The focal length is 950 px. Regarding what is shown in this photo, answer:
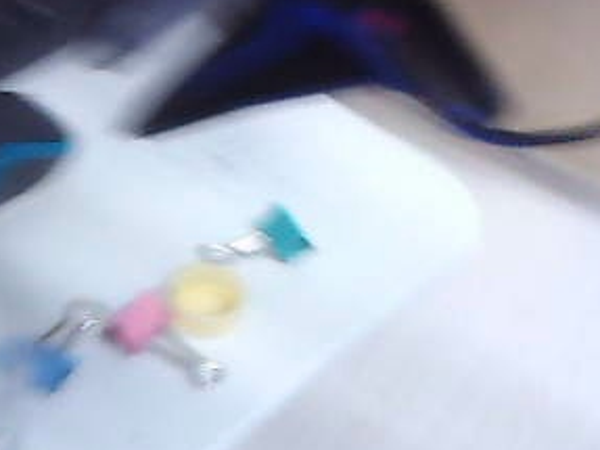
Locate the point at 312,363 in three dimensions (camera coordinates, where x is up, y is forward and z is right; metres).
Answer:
(-0.058, 0.399, 0.005)

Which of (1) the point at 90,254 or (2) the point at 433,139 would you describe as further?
(2) the point at 433,139

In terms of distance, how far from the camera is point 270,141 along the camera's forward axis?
0.509 metres

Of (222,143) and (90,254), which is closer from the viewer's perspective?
(90,254)

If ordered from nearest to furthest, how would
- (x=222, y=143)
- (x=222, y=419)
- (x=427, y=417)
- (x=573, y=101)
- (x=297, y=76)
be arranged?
(x=297, y=76) → (x=222, y=419) → (x=427, y=417) → (x=222, y=143) → (x=573, y=101)

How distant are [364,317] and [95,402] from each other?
131 mm

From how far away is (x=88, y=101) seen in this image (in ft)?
1.624

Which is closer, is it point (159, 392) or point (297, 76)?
point (297, 76)

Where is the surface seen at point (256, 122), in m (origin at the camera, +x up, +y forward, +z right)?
(0.054, 0.518, -0.024)

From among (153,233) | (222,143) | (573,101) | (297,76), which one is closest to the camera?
(297,76)

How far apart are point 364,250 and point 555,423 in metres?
0.138

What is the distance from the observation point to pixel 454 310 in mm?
529

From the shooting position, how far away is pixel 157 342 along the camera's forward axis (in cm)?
38.3

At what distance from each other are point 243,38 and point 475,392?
274 millimetres

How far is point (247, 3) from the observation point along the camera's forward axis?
27.2 cm

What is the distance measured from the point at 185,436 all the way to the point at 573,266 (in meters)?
0.322

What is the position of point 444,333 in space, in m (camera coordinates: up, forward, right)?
(-0.059, 0.514, 0.079)

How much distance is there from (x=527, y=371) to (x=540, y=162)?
20.0 centimetres

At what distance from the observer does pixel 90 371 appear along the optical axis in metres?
0.365

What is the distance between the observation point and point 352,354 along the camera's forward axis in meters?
0.484

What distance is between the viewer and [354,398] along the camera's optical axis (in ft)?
1.517

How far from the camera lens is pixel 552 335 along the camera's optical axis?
535 mm

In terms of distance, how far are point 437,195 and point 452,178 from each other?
2.1cm
